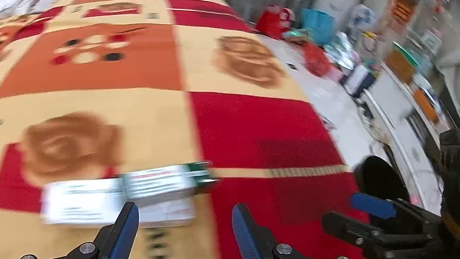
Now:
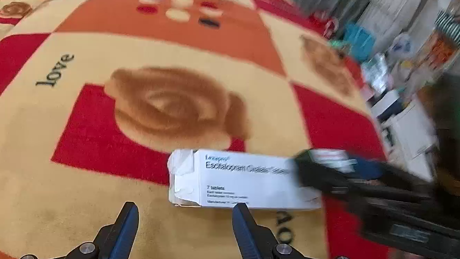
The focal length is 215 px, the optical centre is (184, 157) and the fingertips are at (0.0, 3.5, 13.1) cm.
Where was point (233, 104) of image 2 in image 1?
[113, 135]
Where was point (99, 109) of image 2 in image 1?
[16, 162]
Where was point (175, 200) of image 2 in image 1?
[48, 223]
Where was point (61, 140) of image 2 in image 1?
out of view
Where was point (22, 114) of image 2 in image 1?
out of view
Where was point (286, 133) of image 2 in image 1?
[168, 150]
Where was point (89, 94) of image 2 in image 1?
[10, 152]
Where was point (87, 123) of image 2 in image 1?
[8, 175]
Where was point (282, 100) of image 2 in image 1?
[172, 115]
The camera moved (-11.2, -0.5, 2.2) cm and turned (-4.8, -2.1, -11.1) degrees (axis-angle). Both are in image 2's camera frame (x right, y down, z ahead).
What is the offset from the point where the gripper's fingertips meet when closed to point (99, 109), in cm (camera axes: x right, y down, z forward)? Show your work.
Match in image 1: (16, 162)
Lens distortion: too large to triangulate
Estimated depth ~ 17.5 cm
Right of the camera ~ -7.5 cm
Down from the camera ~ -4.2 cm
Offset = (right, down, depth) - fingertips = (-7.5, -4.2, 17.5) - (0.0, 3.5, 13.1) = (-7.5, -7.7, 4.4) cm
Would the fingertips close on that exact spot? no
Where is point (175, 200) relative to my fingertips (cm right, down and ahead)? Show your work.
Match in image 1: (48, 223)
Lens distortion: too large to triangulate
Estimated depth ~ 13.6 cm
Right of the camera = (x - centre x) * depth / focal length = (175 - 184) * 13.6 / 215 = -0.6 cm
Down from the camera = (y - centre y) * depth / focal length = (200 - 157) * 13.6 / 215 = 2.7 cm
Offset = (right, down, depth) - fingertips = (-0.6, 2.7, 13.6) - (0.0, 3.5, 13.1) = (-0.6, -0.8, 0.5) cm
Would the fingertips close on that exact spot? maybe
